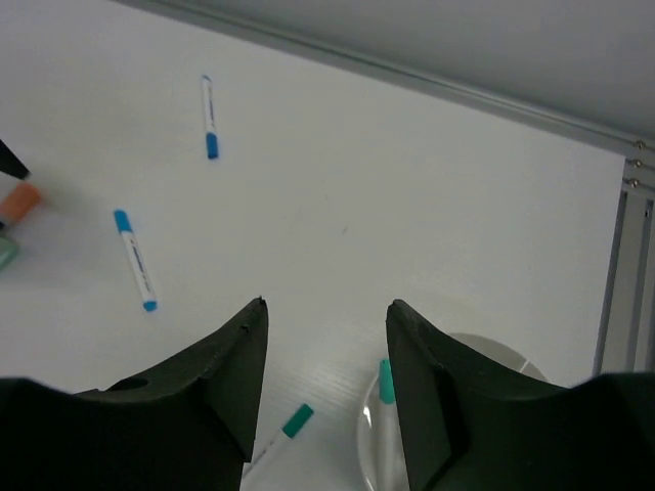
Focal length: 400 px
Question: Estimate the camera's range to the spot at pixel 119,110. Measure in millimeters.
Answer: 497

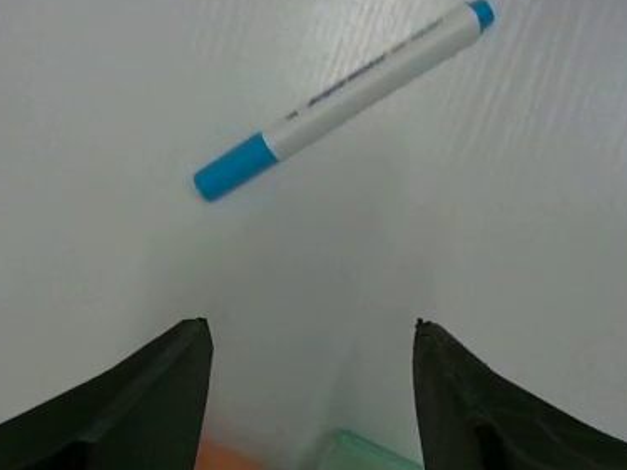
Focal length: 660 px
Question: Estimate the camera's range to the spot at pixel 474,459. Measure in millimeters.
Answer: 85

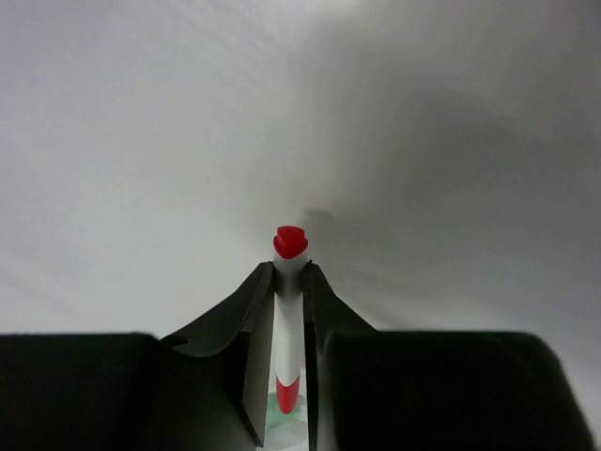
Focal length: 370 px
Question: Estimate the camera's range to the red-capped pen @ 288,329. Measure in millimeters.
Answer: 162

